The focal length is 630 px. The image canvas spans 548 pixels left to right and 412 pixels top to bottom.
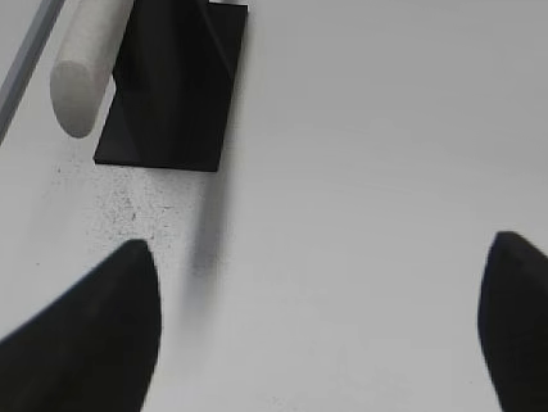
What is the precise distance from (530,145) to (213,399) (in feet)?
0.861

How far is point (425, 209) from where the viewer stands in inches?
15.53

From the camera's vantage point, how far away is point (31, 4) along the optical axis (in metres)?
0.485

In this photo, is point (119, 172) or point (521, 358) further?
point (119, 172)

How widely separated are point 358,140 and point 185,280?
14.7 cm

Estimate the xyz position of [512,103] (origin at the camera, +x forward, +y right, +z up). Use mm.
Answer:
(439, 172, 74)

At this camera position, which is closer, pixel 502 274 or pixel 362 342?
pixel 502 274

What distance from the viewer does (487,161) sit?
0.414 meters

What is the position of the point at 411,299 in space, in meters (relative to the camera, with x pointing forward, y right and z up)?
(0.364, 0.079, -0.054)

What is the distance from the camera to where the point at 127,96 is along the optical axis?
355 millimetres

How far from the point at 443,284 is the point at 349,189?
84 millimetres

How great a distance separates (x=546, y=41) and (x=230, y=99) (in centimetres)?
25.1

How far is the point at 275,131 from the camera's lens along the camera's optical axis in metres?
0.429

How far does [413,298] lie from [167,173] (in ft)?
0.568

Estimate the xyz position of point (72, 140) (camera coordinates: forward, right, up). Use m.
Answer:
(0.428, -0.132, 0.044)

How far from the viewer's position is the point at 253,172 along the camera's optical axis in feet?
1.350

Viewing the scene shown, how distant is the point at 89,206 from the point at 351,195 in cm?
16.2

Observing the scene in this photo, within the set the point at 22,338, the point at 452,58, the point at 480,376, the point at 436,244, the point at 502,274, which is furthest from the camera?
the point at 452,58

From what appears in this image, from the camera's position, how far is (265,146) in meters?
0.422

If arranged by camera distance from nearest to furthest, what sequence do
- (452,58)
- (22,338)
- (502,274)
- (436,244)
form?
(22,338)
(502,274)
(436,244)
(452,58)

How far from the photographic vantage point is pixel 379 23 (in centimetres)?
48.3

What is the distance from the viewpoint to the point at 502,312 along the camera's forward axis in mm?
109

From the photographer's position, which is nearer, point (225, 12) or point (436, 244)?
point (436, 244)
